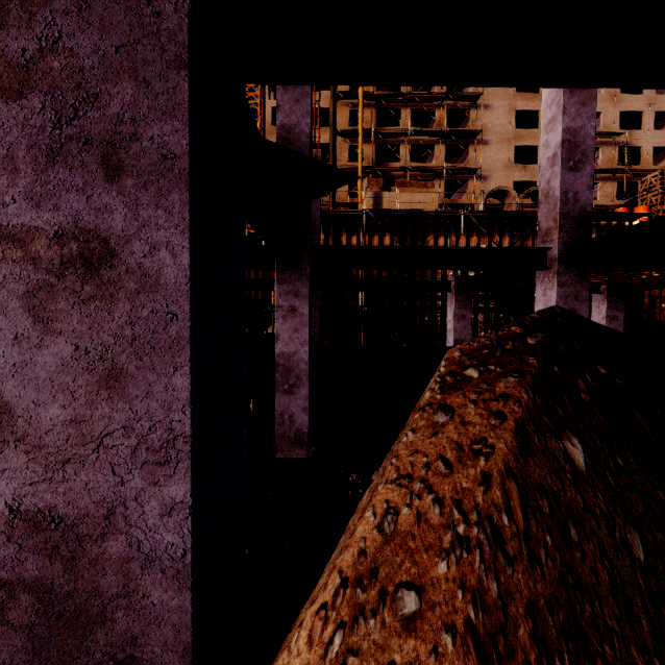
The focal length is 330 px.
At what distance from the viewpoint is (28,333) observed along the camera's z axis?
0.97 m

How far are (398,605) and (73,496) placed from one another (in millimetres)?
1884

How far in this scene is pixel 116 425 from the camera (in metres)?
0.99

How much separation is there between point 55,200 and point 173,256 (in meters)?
0.37

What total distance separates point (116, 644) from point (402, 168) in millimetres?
41533

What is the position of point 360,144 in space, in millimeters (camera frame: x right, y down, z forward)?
(3001, -20409, 36148)

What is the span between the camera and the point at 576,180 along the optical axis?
588 centimetres

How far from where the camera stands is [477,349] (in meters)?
3.01

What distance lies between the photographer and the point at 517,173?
38614 millimetres

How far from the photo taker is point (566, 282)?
19.5 ft

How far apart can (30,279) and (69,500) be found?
66 centimetres

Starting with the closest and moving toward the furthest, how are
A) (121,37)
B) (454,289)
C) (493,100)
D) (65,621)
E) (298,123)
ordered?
(121,37), (65,621), (298,123), (454,289), (493,100)

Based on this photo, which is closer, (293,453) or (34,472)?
(34,472)

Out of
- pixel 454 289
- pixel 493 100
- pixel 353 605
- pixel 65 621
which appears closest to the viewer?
pixel 65 621

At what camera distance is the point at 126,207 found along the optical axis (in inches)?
37.9

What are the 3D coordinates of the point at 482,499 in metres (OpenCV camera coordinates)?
(0.93, 1.04, 2.08)

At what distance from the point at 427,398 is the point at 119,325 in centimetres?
241

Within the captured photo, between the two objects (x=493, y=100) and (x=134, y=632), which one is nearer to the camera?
(x=134, y=632)

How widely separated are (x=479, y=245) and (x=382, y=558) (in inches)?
621

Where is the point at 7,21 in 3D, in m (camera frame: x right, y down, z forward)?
(-0.92, -0.88, 0.94)

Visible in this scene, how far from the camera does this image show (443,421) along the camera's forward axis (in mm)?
2570

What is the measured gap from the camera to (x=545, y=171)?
628 cm

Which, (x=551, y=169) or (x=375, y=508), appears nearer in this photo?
(x=375, y=508)
